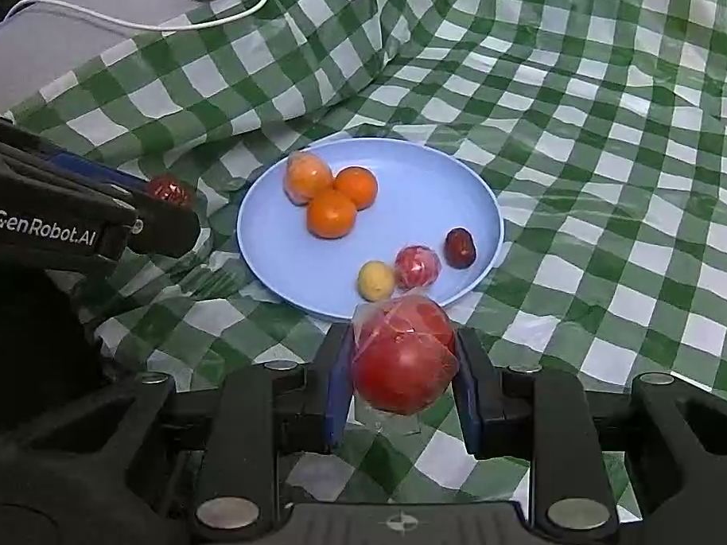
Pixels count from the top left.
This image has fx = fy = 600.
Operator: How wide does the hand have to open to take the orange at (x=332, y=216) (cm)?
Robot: about 3.8cm
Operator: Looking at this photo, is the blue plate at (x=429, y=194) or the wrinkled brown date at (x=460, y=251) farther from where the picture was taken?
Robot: the blue plate
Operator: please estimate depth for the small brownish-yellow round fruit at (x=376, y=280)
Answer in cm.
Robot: about 40.6cm
